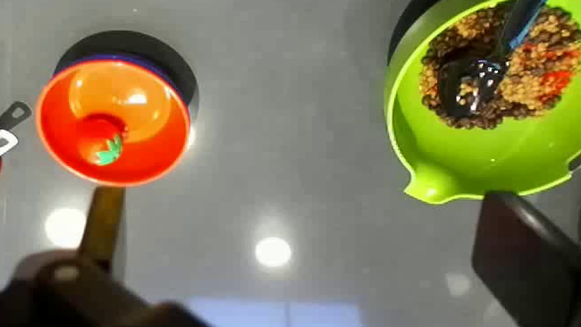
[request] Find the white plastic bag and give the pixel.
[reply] Can't see any white plastic bag.
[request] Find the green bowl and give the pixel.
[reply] (514, 166)
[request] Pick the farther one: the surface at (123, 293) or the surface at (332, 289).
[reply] The surface at (332, 289).
